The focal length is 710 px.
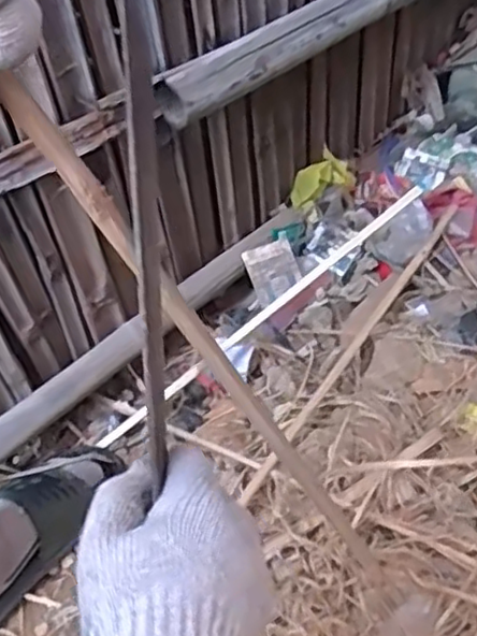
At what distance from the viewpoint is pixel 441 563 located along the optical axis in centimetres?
78.0

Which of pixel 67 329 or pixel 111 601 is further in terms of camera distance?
pixel 67 329

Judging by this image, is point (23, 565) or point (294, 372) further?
point (294, 372)

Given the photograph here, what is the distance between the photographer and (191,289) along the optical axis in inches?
39.05

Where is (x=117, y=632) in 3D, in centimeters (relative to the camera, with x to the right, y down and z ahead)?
(-5.5, 14.3, 32.7)

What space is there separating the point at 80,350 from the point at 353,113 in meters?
0.574

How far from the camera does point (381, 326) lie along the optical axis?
3.323 feet

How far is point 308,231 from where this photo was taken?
1.076 m

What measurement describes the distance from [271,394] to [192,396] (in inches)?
4.22

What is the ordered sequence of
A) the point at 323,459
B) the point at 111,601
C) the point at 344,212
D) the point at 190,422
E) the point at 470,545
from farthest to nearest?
the point at 344,212 > the point at 190,422 > the point at 323,459 > the point at 470,545 > the point at 111,601

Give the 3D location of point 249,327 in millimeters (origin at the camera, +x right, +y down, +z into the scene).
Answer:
(15, 12, 935)

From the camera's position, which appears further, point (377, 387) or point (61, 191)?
point (377, 387)

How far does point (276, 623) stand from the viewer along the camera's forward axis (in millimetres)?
752

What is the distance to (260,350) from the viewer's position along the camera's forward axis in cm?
98.9

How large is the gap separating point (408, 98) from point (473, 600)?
32.24 inches

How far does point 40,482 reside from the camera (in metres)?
0.853

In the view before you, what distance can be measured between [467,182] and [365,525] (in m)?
0.609

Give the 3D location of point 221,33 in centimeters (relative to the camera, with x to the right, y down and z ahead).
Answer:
(-2.0, -34.1, 85.8)

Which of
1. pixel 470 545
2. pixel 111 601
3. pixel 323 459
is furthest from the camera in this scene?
pixel 323 459

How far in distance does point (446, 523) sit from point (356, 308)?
0.351 metres

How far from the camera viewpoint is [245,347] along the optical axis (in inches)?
38.20

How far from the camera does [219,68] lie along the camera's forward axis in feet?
2.669

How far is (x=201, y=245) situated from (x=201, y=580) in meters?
0.734
